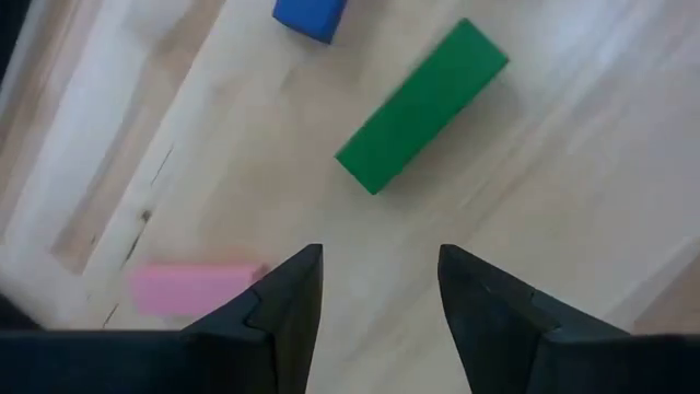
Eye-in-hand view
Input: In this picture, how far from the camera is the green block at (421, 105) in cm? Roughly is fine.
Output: Depth: 15 centimeters.
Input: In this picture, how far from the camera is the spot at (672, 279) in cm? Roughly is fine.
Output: Depth: 15 centimeters.
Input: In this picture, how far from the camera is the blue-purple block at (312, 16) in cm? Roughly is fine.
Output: Depth: 15 centimeters.
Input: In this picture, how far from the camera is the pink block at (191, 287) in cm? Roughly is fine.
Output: Depth: 20 centimeters.
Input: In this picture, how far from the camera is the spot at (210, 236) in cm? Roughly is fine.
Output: Depth: 20 centimeters.
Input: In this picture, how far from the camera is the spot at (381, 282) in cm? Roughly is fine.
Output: Depth: 18 centimeters.
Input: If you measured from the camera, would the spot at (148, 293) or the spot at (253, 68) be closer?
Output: The spot at (253, 68) is closest.
